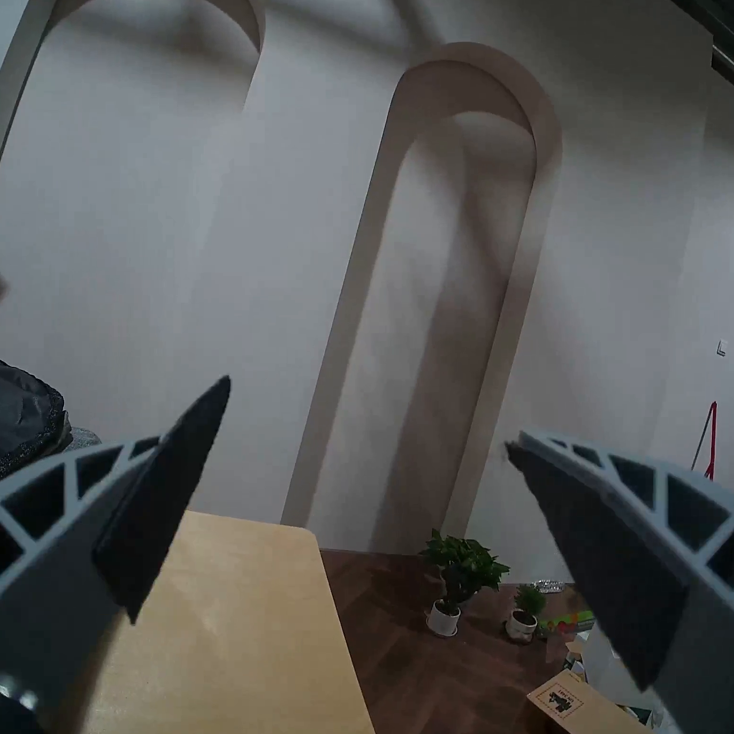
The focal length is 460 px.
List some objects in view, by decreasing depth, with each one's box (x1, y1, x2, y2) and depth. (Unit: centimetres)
green potted plant: [420, 529, 509, 637]; 161.7 cm
green potted plant: [505, 585, 546, 643]; 154.9 cm

